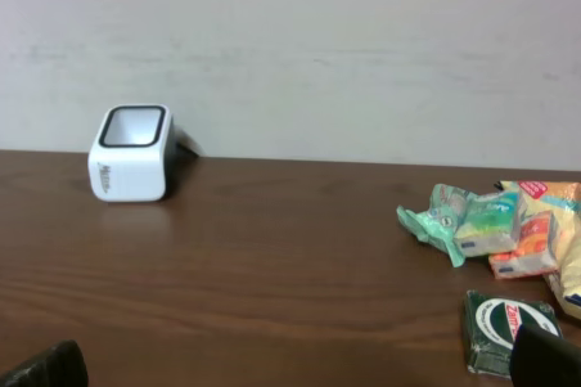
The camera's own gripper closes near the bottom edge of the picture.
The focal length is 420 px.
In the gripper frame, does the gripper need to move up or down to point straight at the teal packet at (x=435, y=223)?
In the gripper frame, the vertical direction toward the teal packet at (x=435, y=223) is down.

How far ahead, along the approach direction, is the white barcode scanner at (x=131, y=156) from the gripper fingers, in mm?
For the fingertips to be even with the white barcode scanner at (x=131, y=156), the arm must advance 391 mm.

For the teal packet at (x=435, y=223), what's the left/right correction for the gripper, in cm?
The sideways correction needed to align the end effector with the teal packet at (x=435, y=223) is 14.5 cm to the right.

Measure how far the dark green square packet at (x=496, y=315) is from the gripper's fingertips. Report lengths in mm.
The dark green square packet at (x=496, y=315) sits 274 mm from the gripper's fingertips.

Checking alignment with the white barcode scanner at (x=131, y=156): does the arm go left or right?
To line up with the white barcode scanner at (x=131, y=156), the gripper must shift left.

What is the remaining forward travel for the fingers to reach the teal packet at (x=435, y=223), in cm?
Projected onto the approach axis, the distance from the fingertips to the teal packet at (x=435, y=223) comes to 31.0 cm.

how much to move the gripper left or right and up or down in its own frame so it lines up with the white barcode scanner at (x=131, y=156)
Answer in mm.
To center the white barcode scanner at (x=131, y=156) on the tool axis, the gripper moves 184 mm to the left and 61 mm down.

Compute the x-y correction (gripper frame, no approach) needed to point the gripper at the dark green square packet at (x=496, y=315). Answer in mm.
In the end effector's frame, pointing the fingers straight at the dark green square packet at (x=496, y=315) calls for a shift of 156 mm to the right and 127 mm down.

